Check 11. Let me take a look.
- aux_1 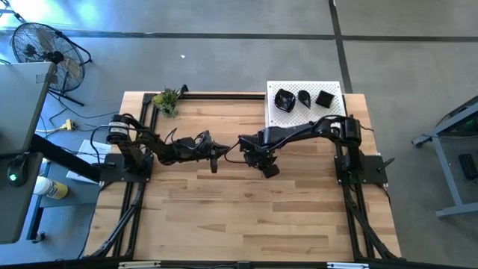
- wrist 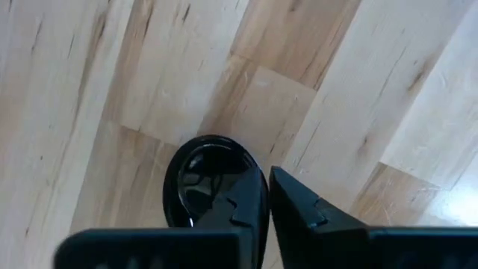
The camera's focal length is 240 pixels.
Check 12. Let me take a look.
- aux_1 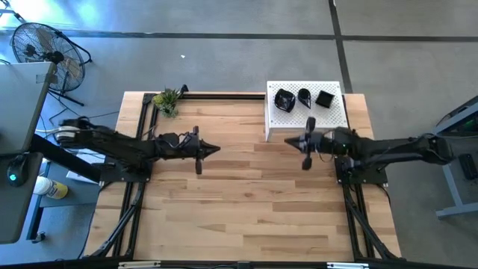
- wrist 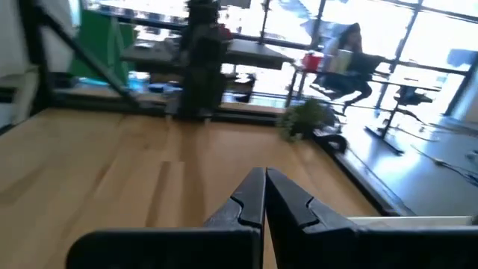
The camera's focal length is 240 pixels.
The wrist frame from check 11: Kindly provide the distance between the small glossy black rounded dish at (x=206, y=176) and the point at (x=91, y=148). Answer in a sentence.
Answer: Between the small glossy black rounded dish at (x=206, y=176) and the point at (x=91, y=148), the distance is 0.058 m.
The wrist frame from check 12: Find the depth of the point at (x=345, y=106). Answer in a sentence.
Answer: By my estimate, the point at (x=345, y=106) is 3.545 m from the camera.
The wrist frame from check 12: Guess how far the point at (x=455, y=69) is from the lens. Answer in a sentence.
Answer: The point at (x=455, y=69) appears at a camera distance of 4.180 m.
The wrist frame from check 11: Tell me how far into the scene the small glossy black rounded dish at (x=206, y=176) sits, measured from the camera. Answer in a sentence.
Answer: In camera coordinates, the small glossy black rounded dish at (x=206, y=176) has a depth of 0.113 m.
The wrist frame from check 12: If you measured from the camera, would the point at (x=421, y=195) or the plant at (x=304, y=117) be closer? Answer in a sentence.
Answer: Between the point at (x=421, y=195) and the plant at (x=304, y=117), the one closer to the camera is the plant at (x=304, y=117).
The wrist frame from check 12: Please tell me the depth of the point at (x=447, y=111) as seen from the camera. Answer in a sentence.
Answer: The camera's distance to the point at (x=447, y=111) comes out to 4.538 m.
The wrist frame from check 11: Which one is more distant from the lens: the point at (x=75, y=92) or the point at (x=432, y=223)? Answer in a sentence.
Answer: Of the point at (x=75, y=92) and the point at (x=432, y=223), the more remote from the camera is the point at (x=432, y=223).
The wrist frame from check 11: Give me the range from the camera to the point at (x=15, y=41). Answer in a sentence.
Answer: The z-distance from the camera to the point at (x=15, y=41) is 0.103 m.
